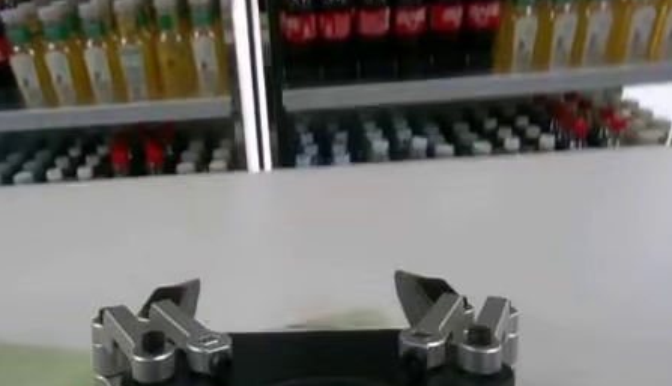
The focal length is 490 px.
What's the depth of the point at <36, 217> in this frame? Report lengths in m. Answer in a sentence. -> The point at <36, 217> has a depth from the camera of 0.411 meters.
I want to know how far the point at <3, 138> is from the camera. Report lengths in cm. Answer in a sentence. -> The point at <3, 138> sits 117.2 centimeters from the camera.
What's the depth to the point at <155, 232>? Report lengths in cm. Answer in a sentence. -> Relative to the camera, the point at <155, 232> sits at a depth of 38.8 centimeters.
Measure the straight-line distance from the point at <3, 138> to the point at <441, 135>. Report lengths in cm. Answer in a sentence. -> In the real scene, the point at <3, 138> and the point at <441, 135> are separated by 108.4 centimeters, point to point.
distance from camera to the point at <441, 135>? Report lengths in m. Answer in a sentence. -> From where the picture was taken, the point at <441, 135> is about 1.136 meters away.
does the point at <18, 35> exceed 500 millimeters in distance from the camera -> Yes.
